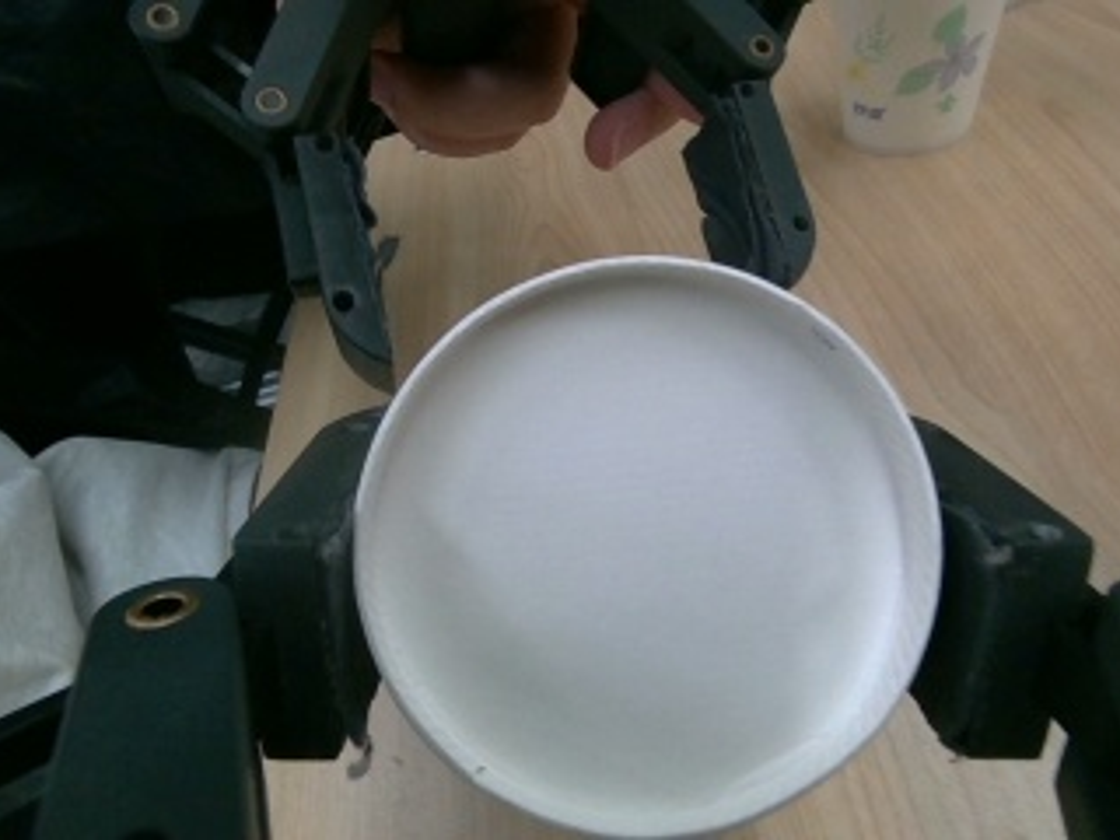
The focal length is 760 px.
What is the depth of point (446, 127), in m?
0.194
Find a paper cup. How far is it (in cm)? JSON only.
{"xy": [649, 516], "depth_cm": 7.5}
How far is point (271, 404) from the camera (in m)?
0.418
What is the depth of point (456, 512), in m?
0.076
